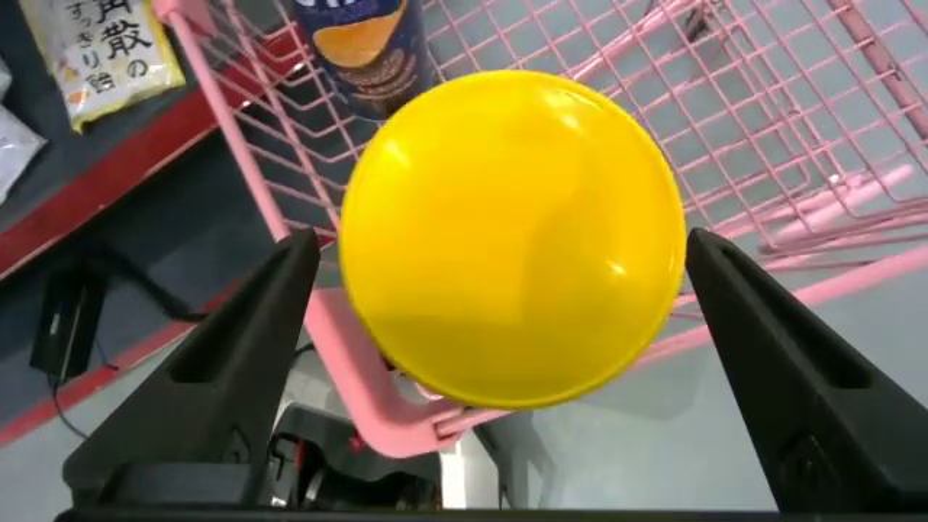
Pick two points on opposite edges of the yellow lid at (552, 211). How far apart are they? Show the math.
Real span: about 7.7 cm
Endpoints: (370, 334), (654, 144)
Span in the image = sqrt((654 - 370)^2 + (334 - 144)^2) = 342 px
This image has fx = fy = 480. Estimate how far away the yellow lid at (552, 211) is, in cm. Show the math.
Distance = focal length * real span / span in the image = 480 * 7.7 / 342 = 10.8 cm
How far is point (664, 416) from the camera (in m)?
0.862
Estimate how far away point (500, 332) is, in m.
0.102
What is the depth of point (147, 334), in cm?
97.0
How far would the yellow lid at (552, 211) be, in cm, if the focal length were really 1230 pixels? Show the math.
Distance = focal length * real span / span in the image = 1230 * 7.7 / 342 = 27.7 cm
